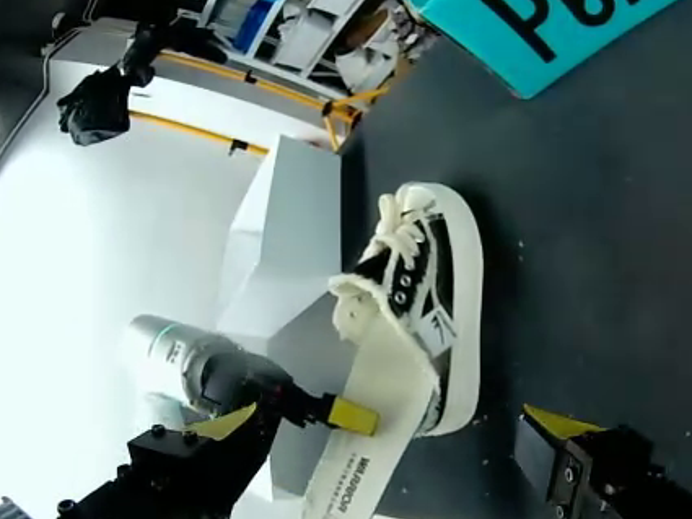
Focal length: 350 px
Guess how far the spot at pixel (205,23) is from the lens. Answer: about 76.9 in
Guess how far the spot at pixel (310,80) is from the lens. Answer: about 89.5 in
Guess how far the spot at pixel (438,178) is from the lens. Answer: about 16.1 in
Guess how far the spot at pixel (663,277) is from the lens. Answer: about 6.2 in
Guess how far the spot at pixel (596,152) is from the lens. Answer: about 8.8 in
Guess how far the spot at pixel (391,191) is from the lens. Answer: about 19.7 in
